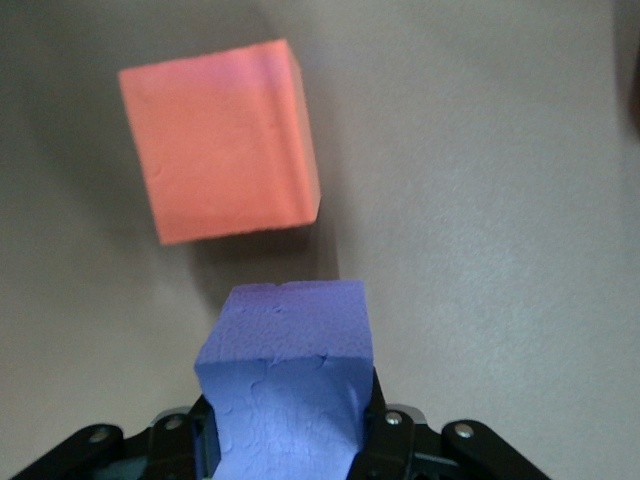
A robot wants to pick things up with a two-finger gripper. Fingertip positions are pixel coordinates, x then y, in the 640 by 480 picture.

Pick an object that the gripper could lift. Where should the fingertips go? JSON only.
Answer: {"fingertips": [[214, 45], [256, 241]]}

